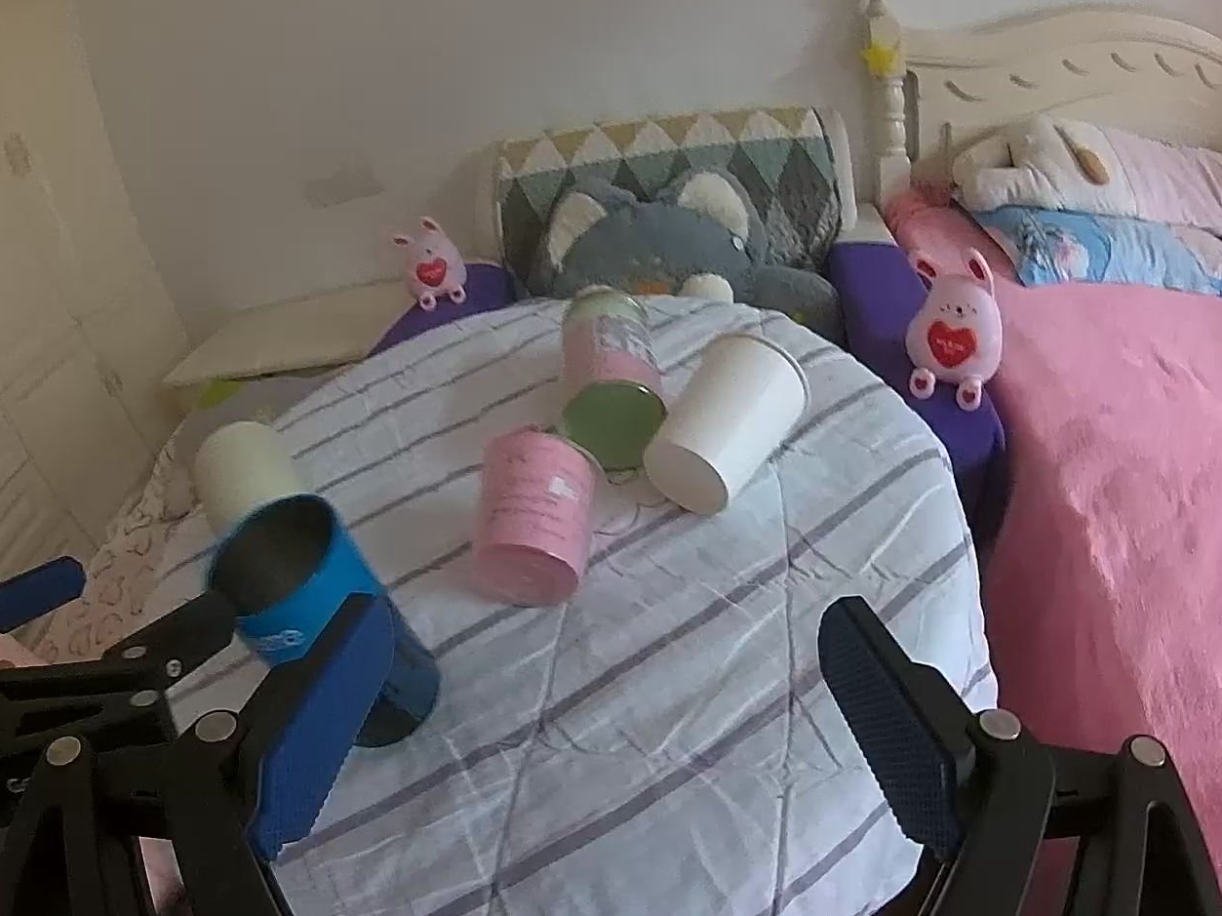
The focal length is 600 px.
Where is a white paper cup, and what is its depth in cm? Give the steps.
Pixel: (746, 393)
Endpoints: (680, 506), (776, 345)
Size in pixels = sqrt((776 - 680)**2 + (506 - 345)**2) = 187 px
True size ~ 10.6 cm
Distance = focal length * true size / size in pixels = 600 * 10.6 / 187 = 34.0 cm
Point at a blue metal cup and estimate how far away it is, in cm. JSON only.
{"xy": [291, 565], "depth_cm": 23.5}
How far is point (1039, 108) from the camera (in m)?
0.864
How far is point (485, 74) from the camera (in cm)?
115.2
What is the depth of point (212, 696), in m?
0.271
